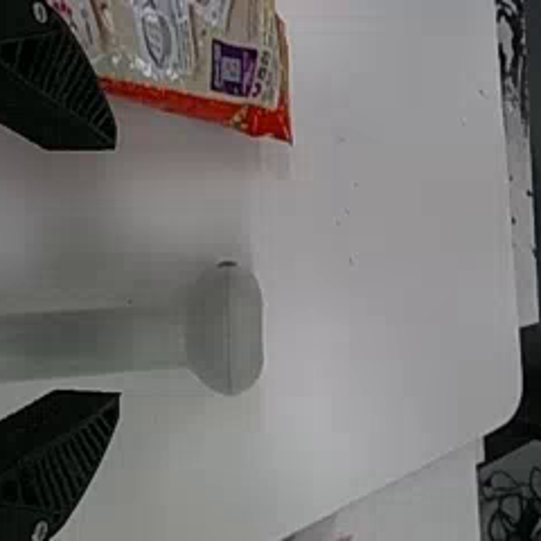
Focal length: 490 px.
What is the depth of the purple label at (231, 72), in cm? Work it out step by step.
Actual size ~ 2.5 cm
Edge pixels: (228, 92), (236, 46)
Apparent size = sqrt((236 - 228)**2 + (92 - 46)**2) = 47 px
Distance from the camera = focal length * actual size / apparent size = 490 * 2.5 / 47 = 26.1 cm
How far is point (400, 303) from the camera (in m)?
0.39
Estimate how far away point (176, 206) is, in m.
0.29
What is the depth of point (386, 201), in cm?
38.7
